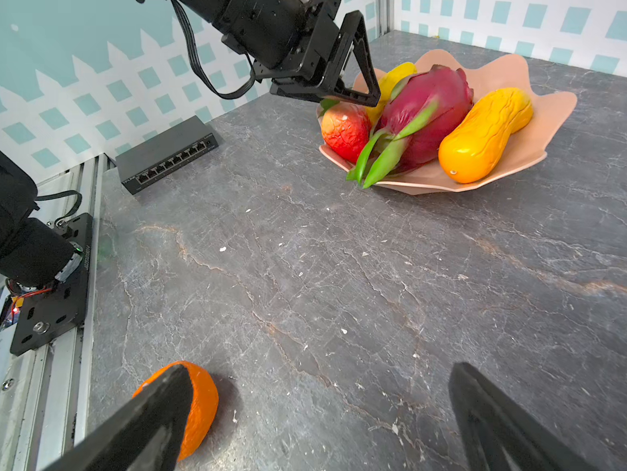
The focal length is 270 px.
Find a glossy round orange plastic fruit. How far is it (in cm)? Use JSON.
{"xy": [202, 413], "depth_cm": 18.8}
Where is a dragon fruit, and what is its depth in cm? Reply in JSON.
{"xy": [429, 105], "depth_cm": 26.0}
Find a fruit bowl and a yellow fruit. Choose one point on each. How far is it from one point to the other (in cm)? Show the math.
Fruit bowl: at (506, 72), depth ~ 31.5 cm
Yellow fruit: at (472, 147), depth ~ 23.5 cm
Offset across the image ~ 13.6 cm
Depth offset = 31.5 - 23.5 = 8.0 cm
Straight-line distance = sqrt(offset across the image**2 + depth offset**2) = sqrt(13.6**2 + 8.0**2) = 15.8 cm
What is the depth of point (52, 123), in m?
0.497
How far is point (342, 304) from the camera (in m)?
0.244
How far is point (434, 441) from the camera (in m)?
0.173
